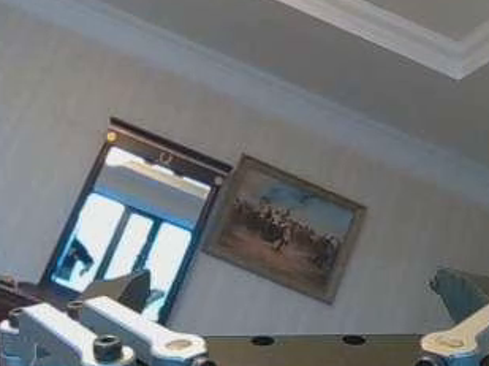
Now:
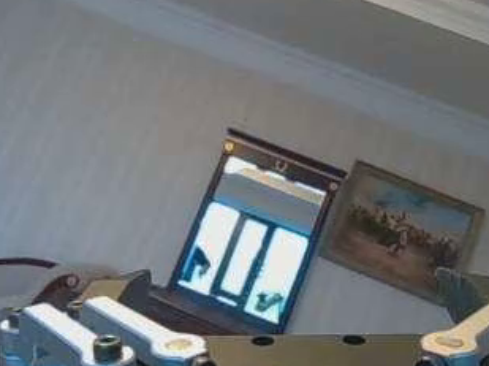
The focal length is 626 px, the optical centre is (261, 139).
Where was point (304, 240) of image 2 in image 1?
[188, 235]
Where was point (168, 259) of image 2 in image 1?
[41, 254]
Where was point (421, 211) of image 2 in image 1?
[305, 207]
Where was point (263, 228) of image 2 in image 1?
[149, 223]
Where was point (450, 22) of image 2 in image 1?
[339, 19]
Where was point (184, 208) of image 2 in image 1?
[61, 200]
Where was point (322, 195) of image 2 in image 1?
[207, 190]
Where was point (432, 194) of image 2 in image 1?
[317, 190]
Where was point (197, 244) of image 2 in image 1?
[75, 239]
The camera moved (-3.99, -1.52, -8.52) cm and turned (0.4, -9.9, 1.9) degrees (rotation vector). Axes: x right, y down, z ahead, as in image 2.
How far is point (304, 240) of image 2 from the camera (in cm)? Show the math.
In image 1: (188, 235)
Lens distortion: small
With the camera's turn undone = (188, 235) rotated by (-0.4, 9.9, -1.9) degrees = (300, 240)
Disparity in x = 300 - 304 = -4 px, too small to triangulate
Depth: about 369.1 cm
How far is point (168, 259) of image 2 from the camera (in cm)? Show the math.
In image 1: (41, 254)
Lens distortion: small
With the camera's turn undone = (41, 254) rotated by (-0.4, 9.9, -1.9) degrees = (160, 259)
Disparity in x = 160 - 168 = -8 px, too small to triangulate
Depth: about 361.6 cm
